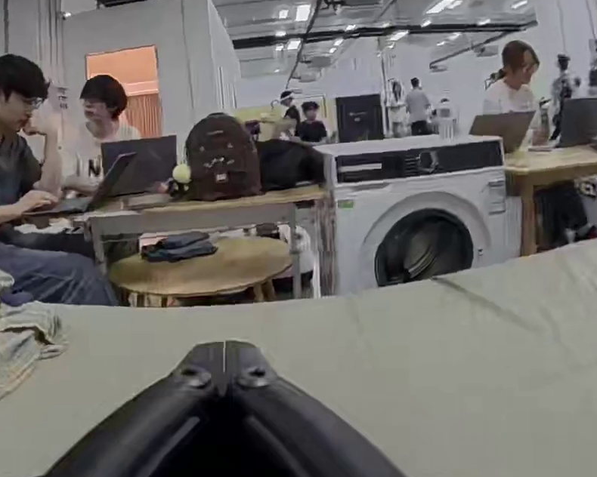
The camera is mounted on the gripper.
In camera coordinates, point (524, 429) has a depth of 0.441 metres.
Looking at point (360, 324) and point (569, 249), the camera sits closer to point (360, 324).
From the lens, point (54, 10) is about 4.810 metres away.
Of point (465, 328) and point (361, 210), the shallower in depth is point (465, 328).
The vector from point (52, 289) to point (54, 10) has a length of 5.653 metres.
